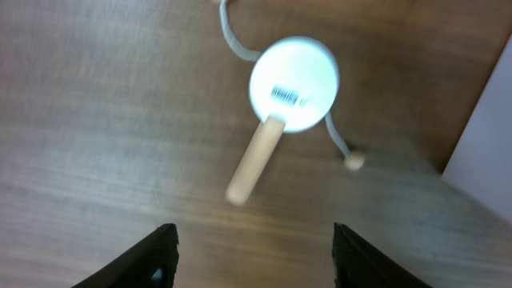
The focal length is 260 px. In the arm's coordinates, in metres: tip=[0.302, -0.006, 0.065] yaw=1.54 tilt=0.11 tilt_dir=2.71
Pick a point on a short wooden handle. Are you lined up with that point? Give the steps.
Short wooden handle: at (269, 131)
Spot straight below the gripper: (250, 164)
Gap right in the picture ~ 0.011 m
Gap up in the picture ~ 0.020 m
Picture right, in the arm's axes = (cos(yaw), sin(yaw)) = (cos(1.54), sin(1.54)) = (0.031, 1.000)
Picture up, in the arm's axes = (-sin(yaw), cos(yaw)) = (-1.000, 0.031)
Move = gap right * picture right + gap up * picture up = 0.011 * (0.031, 1.000) + 0.020 * (-1.000, 0.031) = (-0.020, 0.012) m
New position = tip + move = (0.302, -0.006) + (-0.020, 0.012) = (0.282, 0.006) m
Distance to move = sqrt((-0.020)**2 + 0.012**2) = 0.023 m
Lined up (within 0.02 m)? 0.023 >= 0.02, so no
